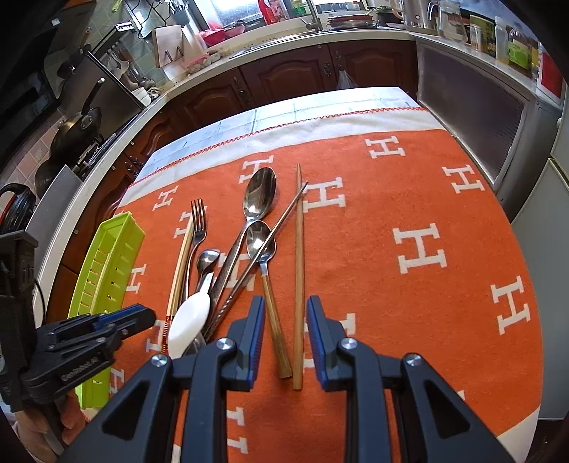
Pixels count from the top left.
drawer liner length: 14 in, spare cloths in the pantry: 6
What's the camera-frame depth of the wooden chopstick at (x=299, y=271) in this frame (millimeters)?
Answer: Approx. 185 mm.
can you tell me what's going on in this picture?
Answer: a dark gripper reaches over a table with an orange cloth, where spoons, a fork and some thin sticks are lying near a green basket.
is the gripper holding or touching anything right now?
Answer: no, the dark jaws at the bottom look open and empty.
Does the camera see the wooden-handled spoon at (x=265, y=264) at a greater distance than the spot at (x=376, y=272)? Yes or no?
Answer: Yes.
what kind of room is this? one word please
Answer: kitchen
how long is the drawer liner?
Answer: 14 in
